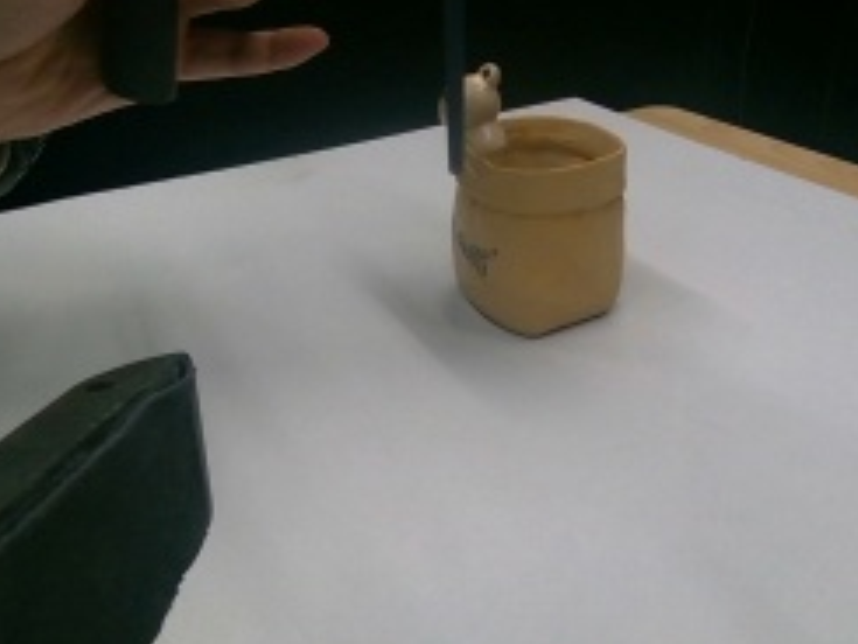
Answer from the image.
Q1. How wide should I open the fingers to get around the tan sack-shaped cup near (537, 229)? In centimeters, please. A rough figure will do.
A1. 7 centimeters.

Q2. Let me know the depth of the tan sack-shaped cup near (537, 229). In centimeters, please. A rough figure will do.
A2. 31 centimeters.

